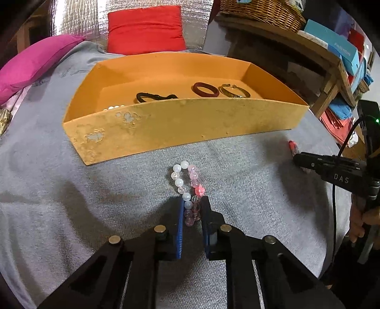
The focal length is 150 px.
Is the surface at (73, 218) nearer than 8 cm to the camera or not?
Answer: No
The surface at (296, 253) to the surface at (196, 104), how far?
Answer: 19 cm
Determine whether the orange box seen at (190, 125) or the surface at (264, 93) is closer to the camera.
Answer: The orange box seen at (190, 125)
